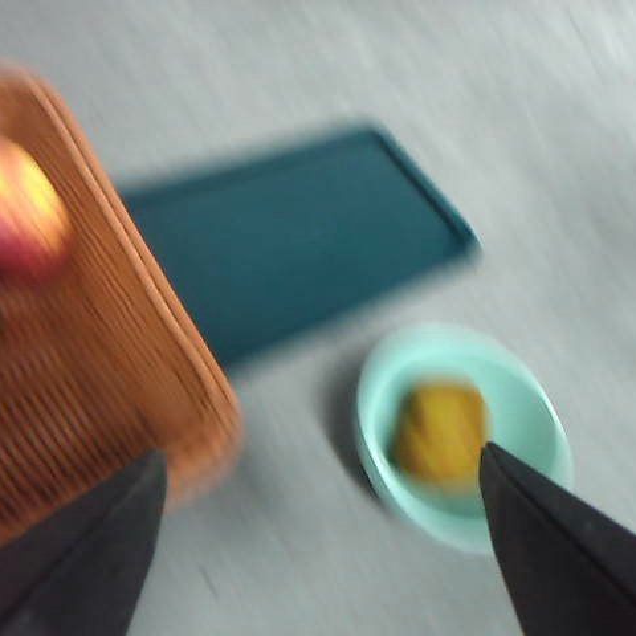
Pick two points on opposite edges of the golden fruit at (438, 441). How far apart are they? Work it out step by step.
Actual size ≈ 6.2 cm
Edge pixels: (430, 484), (452, 380)
Size in the image = sqrt((452 - 430)^2 + (484 - 380)^2) = 106 px
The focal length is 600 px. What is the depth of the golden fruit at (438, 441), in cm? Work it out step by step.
Distance = focal length * actual size / size in the image = 600 * 6.2 / 106 = 35.1 cm
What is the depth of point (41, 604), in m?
0.078
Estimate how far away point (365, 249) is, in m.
0.448
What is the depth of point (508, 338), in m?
0.444
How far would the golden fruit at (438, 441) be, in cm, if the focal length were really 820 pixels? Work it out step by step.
Distance = focal length * actual size / size in the image = 820 * 6.2 / 106 = 48.0 cm
